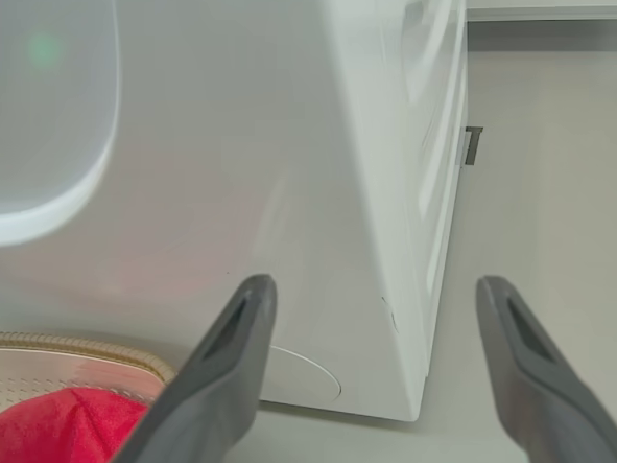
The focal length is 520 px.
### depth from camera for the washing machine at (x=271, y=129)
Approximately 8.4 inches

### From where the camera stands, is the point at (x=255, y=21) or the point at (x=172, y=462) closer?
The point at (x=172, y=462)

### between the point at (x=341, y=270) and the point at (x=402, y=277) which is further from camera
The point at (x=402, y=277)

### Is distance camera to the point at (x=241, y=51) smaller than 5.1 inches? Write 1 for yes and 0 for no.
0

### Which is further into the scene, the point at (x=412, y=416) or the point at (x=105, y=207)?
The point at (x=412, y=416)

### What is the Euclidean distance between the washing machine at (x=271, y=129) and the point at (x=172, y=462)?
Approximately 6.4 inches

